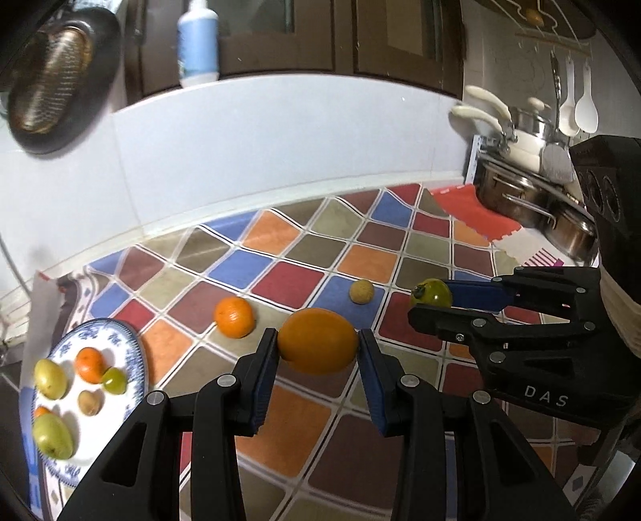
Input: Set the gripper width for the small yellow fruit near (361, 291): how wide is it?
Output: about 2.6 cm
Input: I'd like the distance from the camera to the blue-patterned plate near (133, 352).
Output: about 19.3 cm
Input: Need depth of the small yellow fruit near (361, 291) from the camera.
Output: about 25.1 cm
